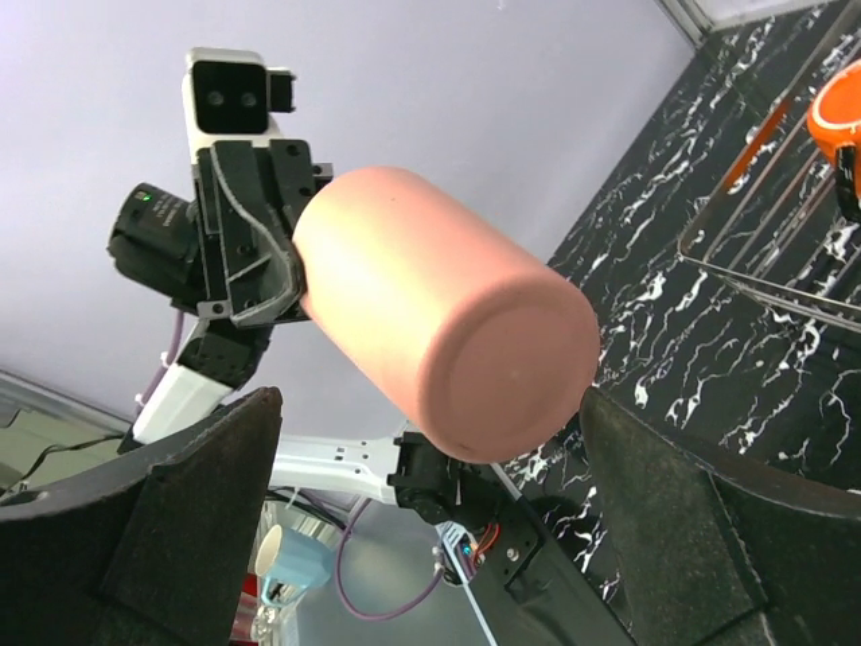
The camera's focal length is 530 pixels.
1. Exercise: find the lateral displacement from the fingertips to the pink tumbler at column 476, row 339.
1.3 cm to the right
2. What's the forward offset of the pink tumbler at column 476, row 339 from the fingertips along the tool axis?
1.2 cm
